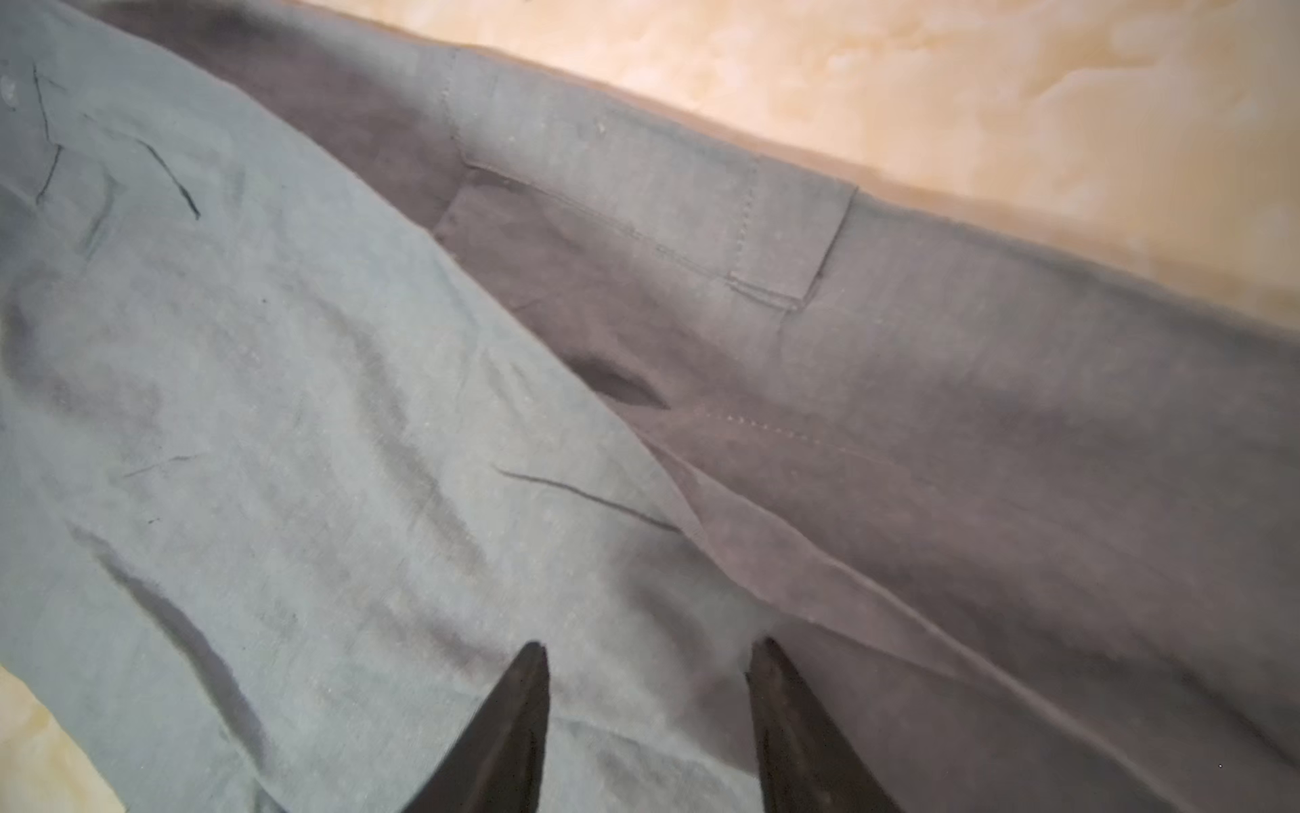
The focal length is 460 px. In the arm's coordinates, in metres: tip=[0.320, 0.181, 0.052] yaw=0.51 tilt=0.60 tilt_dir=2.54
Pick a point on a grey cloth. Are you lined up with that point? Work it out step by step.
Grey cloth: at (345, 472)
Going straight down, the gripper lands at: (662, 632)
Gap right in the picture ≈ -0.107 m
Gap up in the picture ≈ 0.034 m
Picture right, in the arm's axes = (cos(yaw), sin(yaw)) = (cos(0.51), sin(0.51)) = (0.873, 0.488)
Picture up, in the arm's axes = (-sin(yaw), cos(yaw)) = (-0.488, 0.873)
Move = gap right · picture right + gap up · picture up = -0.107 · (0.873, 0.488) + 0.034 · (-0.488, 0.873) = (-0.110, -0.023) m
New position = tip + move = (0.320, 0.181) + (-0.110, -0.023) = (0.210, 0.158) m
Length of the move = √((-0.110)² + (-0.023)²) = 0.112 m
Lined up (within 0.02 m)? 0.112 ≥ 0.02, so no
